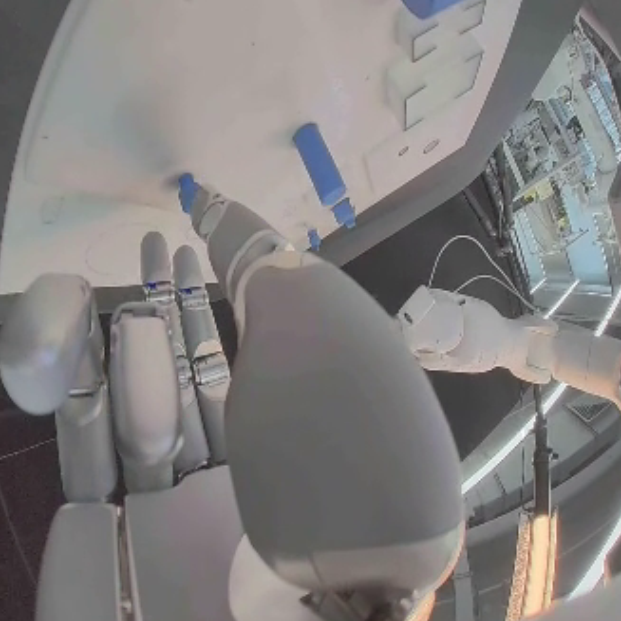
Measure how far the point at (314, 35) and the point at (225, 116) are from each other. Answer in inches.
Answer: 2.3 in.
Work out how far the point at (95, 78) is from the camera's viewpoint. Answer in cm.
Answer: 5.9 cm.
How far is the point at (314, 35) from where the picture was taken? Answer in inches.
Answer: 3.9 in.
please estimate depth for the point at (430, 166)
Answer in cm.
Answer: 35.0 cm.
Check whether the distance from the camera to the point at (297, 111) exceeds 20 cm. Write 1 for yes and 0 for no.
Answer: 0
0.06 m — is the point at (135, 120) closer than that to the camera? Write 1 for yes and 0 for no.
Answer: 0
